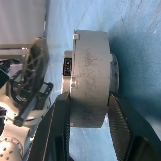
How far into the scene is pixel (100, 18), counting from the camera? In m, please. A rough figure will do. Digits only.
0.15
Pixel (116, 10) or the grey puck-shaped motor housing at (89, 81), farther from camera?
pixel (116, 10)
Give the 3D distance separating the grey puck-shaped motor housing at (89, 81) and pixel (144, 20). In m, please. A rough figure will do. Digits only.
0.06
Please compute the straight-line distance between pixel (133, 79) and pixel (116, 10). In m, please. A rough figure will do. Digits only.
0.06
How much distance separates the camera from pixel (11, 106)? In m, please. A rough figure will do. Digits only.
0.17
the depth at pixel (144, 20)? In m, please. A rough figure will do. Digits only.
0.09
Estimate depth: pixel (114, 110). In m, please. A rough figure will do. Digits only.
0.08
